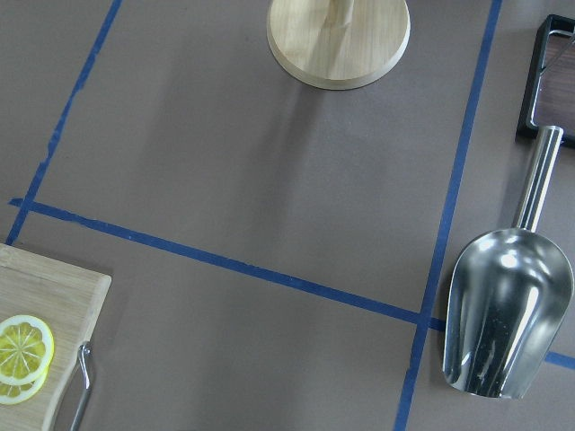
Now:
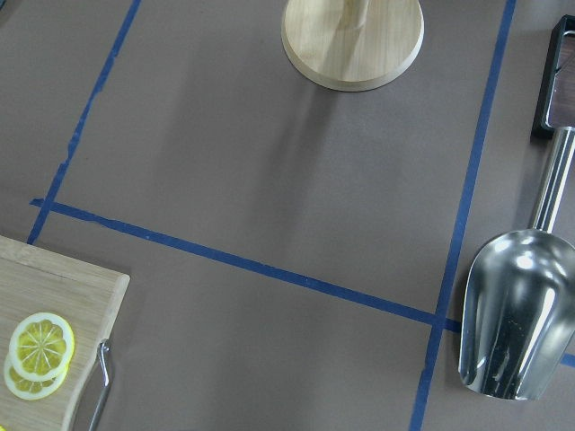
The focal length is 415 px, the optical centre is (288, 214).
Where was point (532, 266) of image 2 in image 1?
[516, 264]
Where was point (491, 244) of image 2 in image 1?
[476, 243]
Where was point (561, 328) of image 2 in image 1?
[544, 326]
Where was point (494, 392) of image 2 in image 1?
[478, 391]
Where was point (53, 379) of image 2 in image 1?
[32, 382]
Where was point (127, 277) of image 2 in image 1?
[108, 277]
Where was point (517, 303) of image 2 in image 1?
[501, 301]
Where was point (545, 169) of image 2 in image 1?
[530, 168]
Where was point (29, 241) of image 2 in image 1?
[8, 241]
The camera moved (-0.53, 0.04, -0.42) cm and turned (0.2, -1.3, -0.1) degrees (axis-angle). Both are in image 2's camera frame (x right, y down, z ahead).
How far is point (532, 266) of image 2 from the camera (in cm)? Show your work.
Match in image 1: (516, 264)
Lens distortion: small
Corrected for the turn = (516, 264) rotated by (-0.2, 1.3, 0.1) degrees = (528, 267)
Disparity in x = 528 − 532 = -4 px, too small to triangulate
Depth by eye ≈ 34.6 cm
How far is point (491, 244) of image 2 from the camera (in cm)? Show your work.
Match in image 1: (476, 243)
Lens distortion: small
Corrected for the turn = (476, 243) rotated by (-0.2, 1.3, 0.1) degrees = (487, 245)
Disparity in x = 487 − 491 = -4 px, too small to triangulate
Depth by eye ≈ 35.4 cm
